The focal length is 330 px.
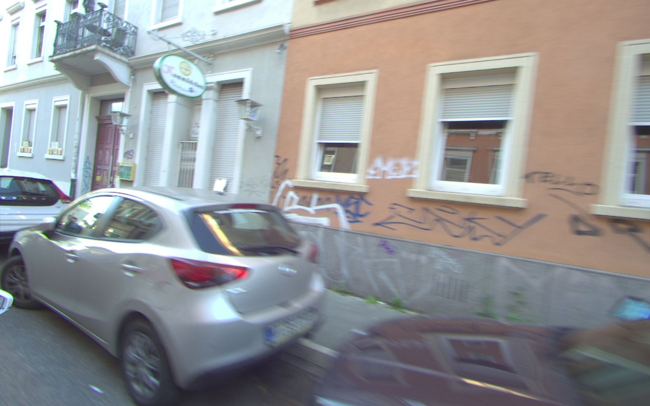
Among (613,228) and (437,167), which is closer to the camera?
(613,228)

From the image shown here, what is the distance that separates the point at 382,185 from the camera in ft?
17.6

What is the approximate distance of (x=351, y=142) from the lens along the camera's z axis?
5.93 meters

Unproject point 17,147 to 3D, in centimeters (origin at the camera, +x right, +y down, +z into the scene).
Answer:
(-1234, -249, 1335)

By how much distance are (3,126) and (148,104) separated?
1123 cm

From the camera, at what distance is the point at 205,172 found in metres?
7.70

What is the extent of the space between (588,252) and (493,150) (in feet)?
19.3

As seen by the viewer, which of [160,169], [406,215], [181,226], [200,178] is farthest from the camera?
[160,169]

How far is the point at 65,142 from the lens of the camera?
37.1ft

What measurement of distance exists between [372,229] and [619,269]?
308 centimetres

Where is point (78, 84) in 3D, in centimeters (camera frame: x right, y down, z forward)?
(-772, -381, 1039)

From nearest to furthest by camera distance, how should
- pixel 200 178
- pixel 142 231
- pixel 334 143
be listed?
pixel 142 231, pixel 334 143, pixel 200 178

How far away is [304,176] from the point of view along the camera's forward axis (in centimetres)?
618

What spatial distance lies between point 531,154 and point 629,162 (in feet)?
3.65

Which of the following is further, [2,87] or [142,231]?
[2,87]

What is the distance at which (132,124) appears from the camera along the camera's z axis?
9190 millimetres

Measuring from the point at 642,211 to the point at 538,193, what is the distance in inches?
39.7

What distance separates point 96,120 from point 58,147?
2411 mm

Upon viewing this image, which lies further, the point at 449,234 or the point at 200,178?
the point at 200,178

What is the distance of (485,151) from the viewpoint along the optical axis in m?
8.99

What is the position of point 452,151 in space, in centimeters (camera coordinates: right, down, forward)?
(293, -137, 779)

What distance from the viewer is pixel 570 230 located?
13.5 ft

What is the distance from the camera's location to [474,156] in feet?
29.6
